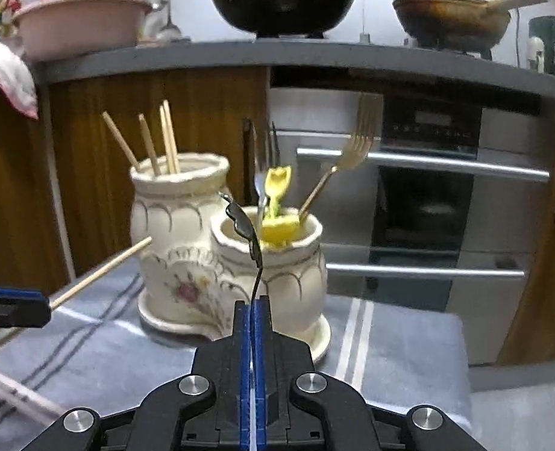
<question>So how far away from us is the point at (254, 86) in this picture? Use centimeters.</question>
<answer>around 61 cm</answer>
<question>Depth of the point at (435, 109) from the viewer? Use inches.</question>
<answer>around 23 in</answer>
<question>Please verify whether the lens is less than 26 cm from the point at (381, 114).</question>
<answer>no</answer>
